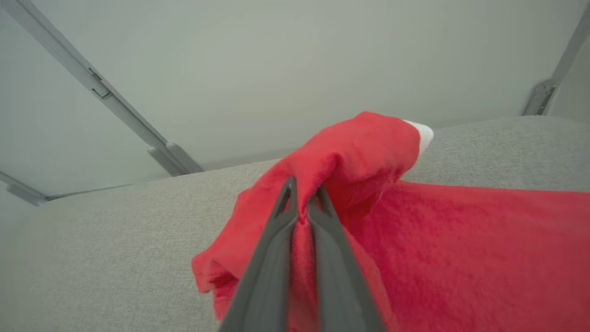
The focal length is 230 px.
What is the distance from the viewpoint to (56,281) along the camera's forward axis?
215 millimetres

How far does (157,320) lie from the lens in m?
0.16

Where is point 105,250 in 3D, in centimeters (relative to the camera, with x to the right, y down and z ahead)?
(-18.8, 8.5, 21.9)

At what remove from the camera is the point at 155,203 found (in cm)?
24.1

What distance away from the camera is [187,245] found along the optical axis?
193mm

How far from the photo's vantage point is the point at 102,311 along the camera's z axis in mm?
177

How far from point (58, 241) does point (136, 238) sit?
0.429ft

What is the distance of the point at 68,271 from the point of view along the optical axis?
0.22 metres

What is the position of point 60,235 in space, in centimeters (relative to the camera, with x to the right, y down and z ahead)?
(-28.0, 8.4, 25.9)

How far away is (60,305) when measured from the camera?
0.20 meters

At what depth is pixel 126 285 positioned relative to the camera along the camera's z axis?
0.19 m

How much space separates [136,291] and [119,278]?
2.8 centimetres

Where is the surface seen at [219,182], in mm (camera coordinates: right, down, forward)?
(-77, 18, 233)

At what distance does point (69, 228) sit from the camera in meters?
0.26
